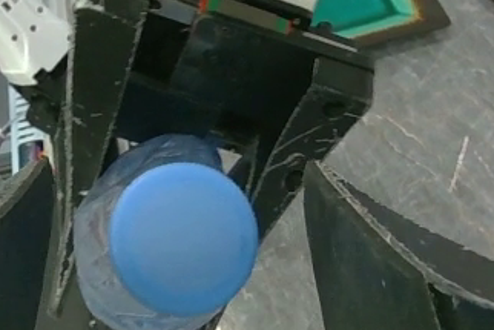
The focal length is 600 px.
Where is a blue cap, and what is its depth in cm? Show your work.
Location: (181, 226)
Edge pixels: (183, 163), (183, 315)
Apparent span = 315 - 163 = 152 px
True span ≈ 3.0 cm
Distance = focal length * true span / apparent span = 600 * 3.0 / 152 = 11.8 cm
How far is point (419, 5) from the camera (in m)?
0.69
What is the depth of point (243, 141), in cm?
23.3
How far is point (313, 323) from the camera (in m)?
0.52
